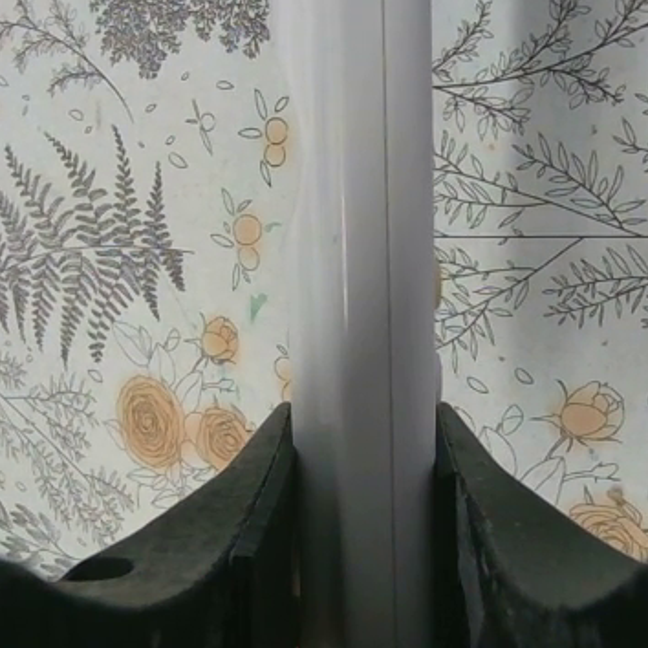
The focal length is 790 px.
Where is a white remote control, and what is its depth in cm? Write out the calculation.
Location: (356, 151)
Opposite edges: (289, 316), (432, 313)
Span in the image = sqrt((432 - 289)^2 + (316 - 313)^2) = 143 px
Real span ≈ 1.9 cm
Distance = focal length * real span / span in the image = 790 * 1.9 / 143 = 10.5 cm
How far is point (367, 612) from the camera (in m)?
0.105
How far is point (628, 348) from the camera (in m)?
0.216
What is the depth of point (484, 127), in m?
0.228
